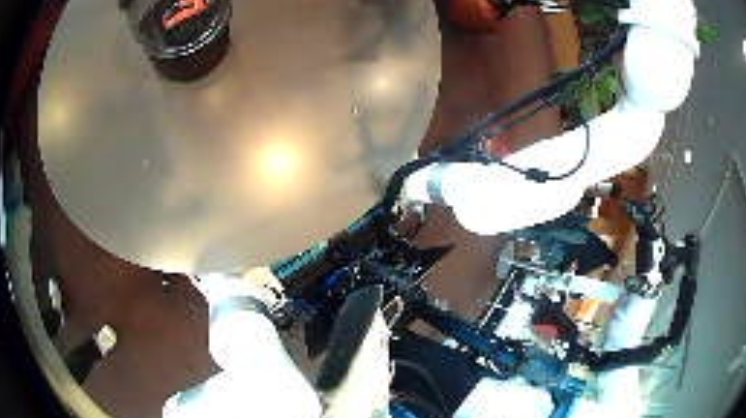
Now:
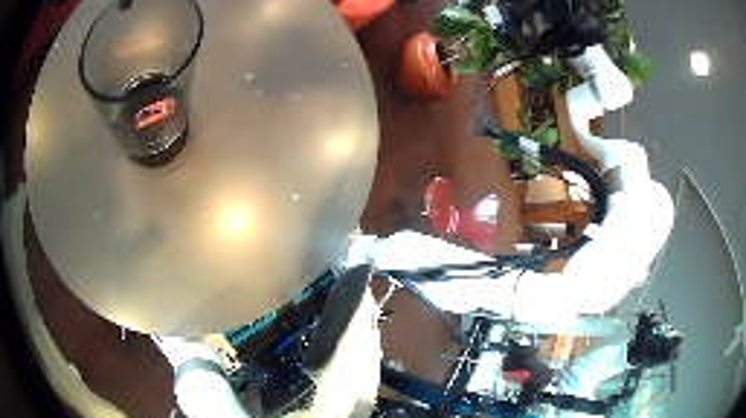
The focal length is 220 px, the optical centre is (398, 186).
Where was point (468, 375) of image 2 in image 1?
[497, 322]
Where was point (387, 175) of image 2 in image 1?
[435, 110]
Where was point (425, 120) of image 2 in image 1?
[475, 54]
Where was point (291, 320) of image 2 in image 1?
[342, 252]
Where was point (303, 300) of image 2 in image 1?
[355, 231]
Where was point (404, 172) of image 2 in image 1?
[453, 108]
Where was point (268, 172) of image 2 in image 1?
[318, 87]
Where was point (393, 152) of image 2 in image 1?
[442, 86]
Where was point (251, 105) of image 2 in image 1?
[295, 15]
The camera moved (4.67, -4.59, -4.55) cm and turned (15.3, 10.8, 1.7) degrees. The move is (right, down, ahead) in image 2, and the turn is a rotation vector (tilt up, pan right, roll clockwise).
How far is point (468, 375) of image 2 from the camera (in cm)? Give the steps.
Same point in image 1: (497, 322)
Lens distortion: too large to triangulate
Depth ≈ 230.9 cm
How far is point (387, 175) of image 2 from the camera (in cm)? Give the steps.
Same point in image 1: (435, 110)
Lens distortion: small
With the camera's turn undone = (435, 110) rotated by (-15.3, -10.8, -1.7) degrees = (391, 172)
Parallax in x = 391 − 387 = 4 px, too small to triangulate
Depth ≈ 183.3 cm
